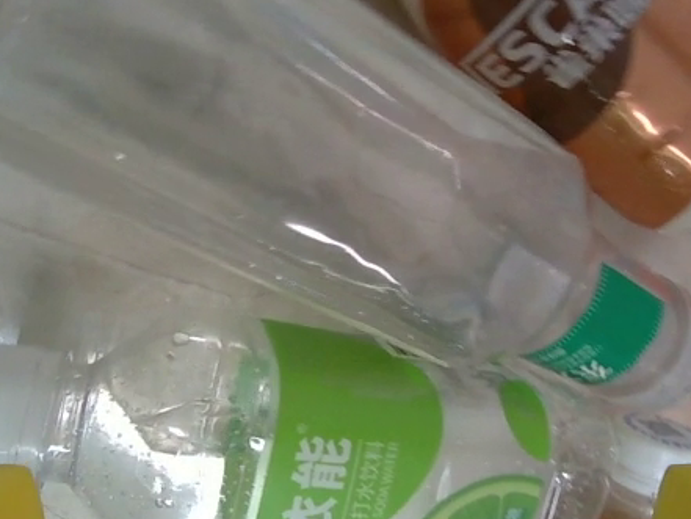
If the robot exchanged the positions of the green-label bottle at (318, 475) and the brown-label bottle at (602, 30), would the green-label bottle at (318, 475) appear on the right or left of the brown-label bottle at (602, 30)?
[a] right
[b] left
a
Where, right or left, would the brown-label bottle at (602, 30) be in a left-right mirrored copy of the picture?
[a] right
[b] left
b
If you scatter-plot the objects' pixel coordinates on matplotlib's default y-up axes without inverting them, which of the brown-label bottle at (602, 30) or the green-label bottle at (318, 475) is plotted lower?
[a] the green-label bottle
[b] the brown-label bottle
b
